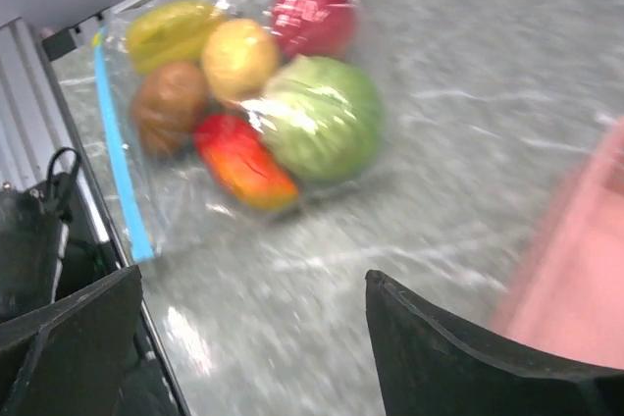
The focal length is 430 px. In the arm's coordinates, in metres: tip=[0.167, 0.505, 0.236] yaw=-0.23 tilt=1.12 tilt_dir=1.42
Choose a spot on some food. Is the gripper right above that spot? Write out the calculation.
Food: at (245, 171)
Going straight down, the gripper lands at: (303, 308)
Gap right in the image ≈ -0.041 m
Gap up in the image ≈ 0.106 m
Image right, in the arm's axes = (cos(yaw), sin(yaw)) = (cos(-0.23), sin(-0.23)) = (0.974, -0.228)
Image up, in the arm's axes = (-sin(yaw), cos(yaw)) = (0.228, 0.974)
Move = gap right × image right + gap up × image up = -0.041 × (0.974, -0.228) + 0.106 × (0.228, 0.974) = (-0.016, 0.113) m
Goal = tip + move = (0.167, 0.505) + (-0.016, 0.113) = (0.151, 0.618) m
Distance to move = √((-0.016)² + 0.113²) = 0.114 m
Lined up (within 0.02 m)? 0.114 ≥ 0.02, so no
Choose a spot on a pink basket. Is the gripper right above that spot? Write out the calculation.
Pink basket: at (587, 308)
Going straight down, the gripper lands at: (303, 308)
Gap right in the image ≈ 0.223 m
Gap up in the image ≈ -0.001 m
Image right, in the arm's axes = (cos(yaw), sin(yaw)) = (cos(-0.23), sin(-0.23)) = (0.974, -0.228)
Image up, in the arm's axes = (-sin(yaw), cos(yaw)) = (0.228, 0.974)
Move = gap right × image right + gap up × image up = 0.223 × (0.974, -0.228) + (-0.001) × (0.228, 0.974) = (0.217, -0.052) m
Goal = tip + move = (0.167, 0.505) + (0.217, -0.052) = (0.384, 0.453) m
Distance to move = √(0.217² + (-0.052)²) = 0.223 m
Lined up (within 0.02 m)? 0.223 ≥ 0.02, so no
